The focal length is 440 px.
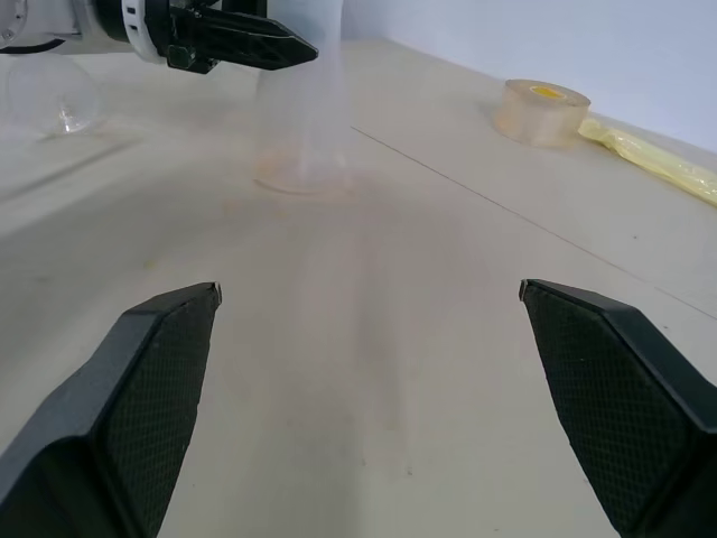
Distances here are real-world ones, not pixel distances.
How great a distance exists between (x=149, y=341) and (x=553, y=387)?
76mm

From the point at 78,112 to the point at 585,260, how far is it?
1.343 feet

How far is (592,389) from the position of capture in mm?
75

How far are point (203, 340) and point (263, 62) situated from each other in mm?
219

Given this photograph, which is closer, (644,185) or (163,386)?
(163,386)

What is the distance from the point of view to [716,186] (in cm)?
43.1

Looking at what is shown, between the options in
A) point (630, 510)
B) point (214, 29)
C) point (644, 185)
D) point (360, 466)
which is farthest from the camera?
point (644, 185)

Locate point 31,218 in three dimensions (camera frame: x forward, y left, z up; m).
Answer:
(0.268, 0.197, 0.032)

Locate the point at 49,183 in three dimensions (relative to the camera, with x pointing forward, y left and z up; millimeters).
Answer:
(299, 207, 59)

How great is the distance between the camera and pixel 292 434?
6.98 inches

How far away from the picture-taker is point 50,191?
0.293 meters

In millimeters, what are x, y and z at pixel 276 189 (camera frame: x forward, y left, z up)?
(329, 57, 59)

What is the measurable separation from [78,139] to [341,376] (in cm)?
29.6

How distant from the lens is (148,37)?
0.249m

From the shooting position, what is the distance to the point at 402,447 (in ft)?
0.580

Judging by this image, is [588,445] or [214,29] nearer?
[588,445]

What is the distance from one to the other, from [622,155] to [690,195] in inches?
3.74

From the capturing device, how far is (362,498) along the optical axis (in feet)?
0.523

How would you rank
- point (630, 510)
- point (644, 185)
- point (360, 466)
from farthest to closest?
1. point (644, 185)
2. point (360, 466)
3. point (630, 510)

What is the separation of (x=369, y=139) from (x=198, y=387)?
1.230 feet

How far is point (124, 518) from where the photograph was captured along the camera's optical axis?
0.060 metres

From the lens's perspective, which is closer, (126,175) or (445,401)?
(445,401)

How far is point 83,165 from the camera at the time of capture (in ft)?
1.051
